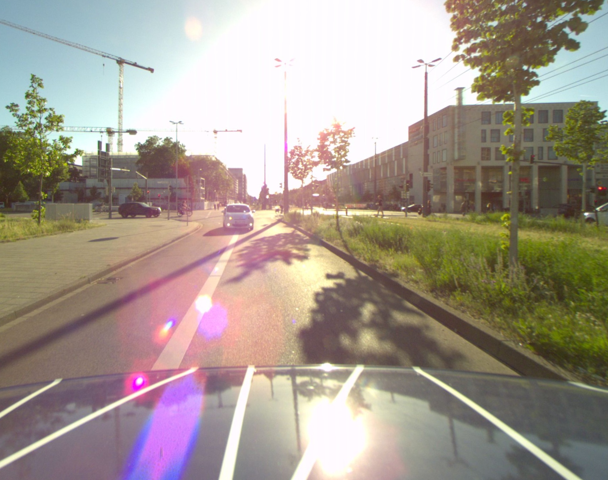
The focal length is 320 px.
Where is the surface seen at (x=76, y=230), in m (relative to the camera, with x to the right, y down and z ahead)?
(-11.34, -0.40, 14.39)

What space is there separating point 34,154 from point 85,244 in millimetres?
6094

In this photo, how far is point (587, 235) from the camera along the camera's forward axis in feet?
47.3

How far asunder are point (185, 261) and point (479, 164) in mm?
71233

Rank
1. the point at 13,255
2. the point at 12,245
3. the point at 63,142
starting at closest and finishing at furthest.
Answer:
the point at 13,255 < the point at 12,245 < the point at 63,142

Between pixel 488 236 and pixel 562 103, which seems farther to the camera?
pixel 562 103

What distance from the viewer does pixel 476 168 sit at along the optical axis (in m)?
68.4

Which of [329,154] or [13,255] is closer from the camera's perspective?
[13,255]

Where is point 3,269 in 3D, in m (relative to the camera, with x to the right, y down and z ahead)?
(-7.08, 0.74, 6.63)

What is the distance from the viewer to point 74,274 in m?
6.62

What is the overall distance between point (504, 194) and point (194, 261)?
242 ft

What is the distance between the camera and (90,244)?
10818mm

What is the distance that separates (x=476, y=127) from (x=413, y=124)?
16972mm

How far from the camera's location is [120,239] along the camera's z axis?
1250 cm

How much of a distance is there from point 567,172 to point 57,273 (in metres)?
84.4

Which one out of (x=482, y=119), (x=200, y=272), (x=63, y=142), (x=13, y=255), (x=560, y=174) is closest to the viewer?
(x=200, y=272)

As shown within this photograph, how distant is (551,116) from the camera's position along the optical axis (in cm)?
6794

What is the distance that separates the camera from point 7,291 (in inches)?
204

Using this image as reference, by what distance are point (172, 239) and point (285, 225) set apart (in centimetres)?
944

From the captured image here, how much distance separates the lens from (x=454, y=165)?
6757 centimetres

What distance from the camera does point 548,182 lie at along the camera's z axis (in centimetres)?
7297

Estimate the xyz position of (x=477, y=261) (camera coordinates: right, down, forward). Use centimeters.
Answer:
(294, 33, 632)

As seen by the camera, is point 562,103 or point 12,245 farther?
point 562,103
